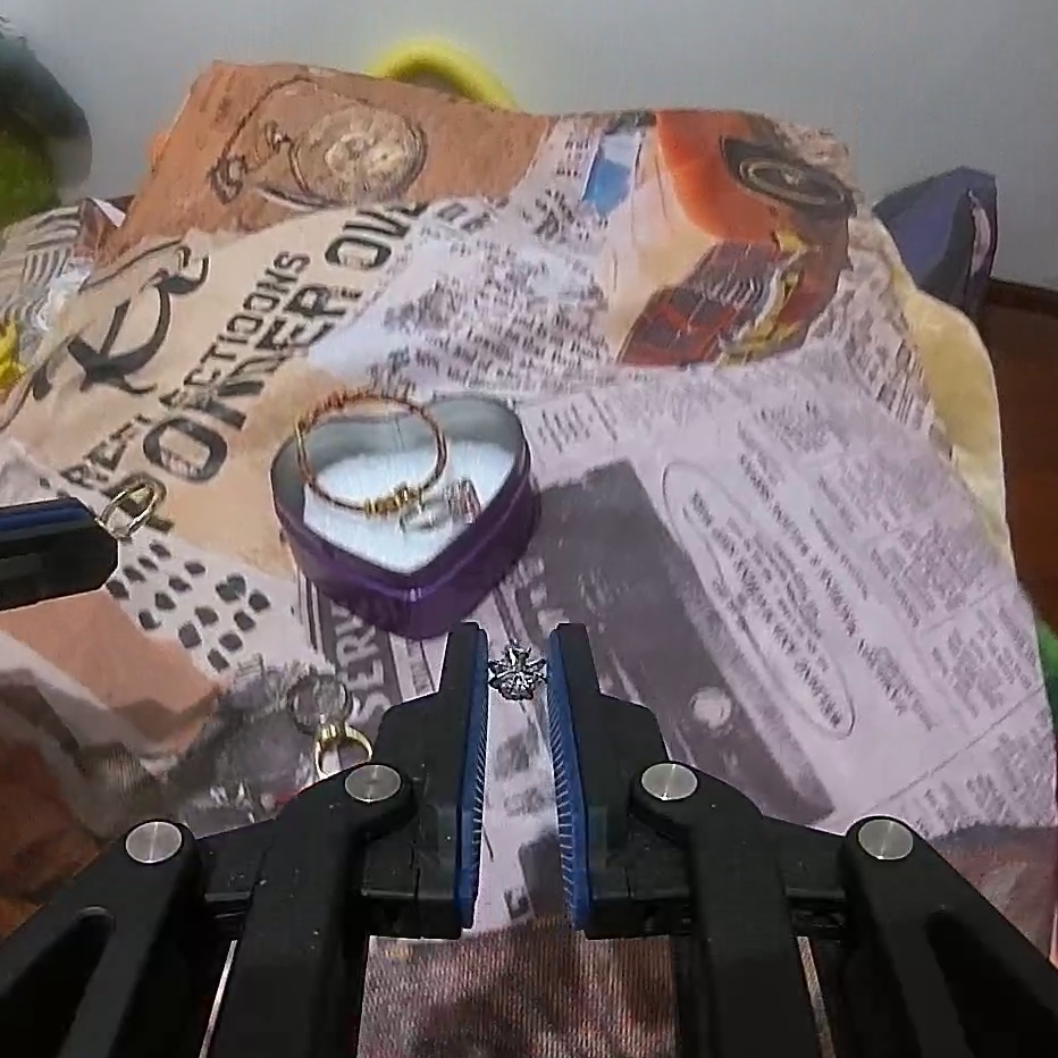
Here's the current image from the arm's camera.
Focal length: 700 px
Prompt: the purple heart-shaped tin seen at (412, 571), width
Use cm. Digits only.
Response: 9.5

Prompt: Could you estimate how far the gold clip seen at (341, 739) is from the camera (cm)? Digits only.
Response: 20.7

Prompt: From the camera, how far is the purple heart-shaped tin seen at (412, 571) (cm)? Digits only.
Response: 21.8

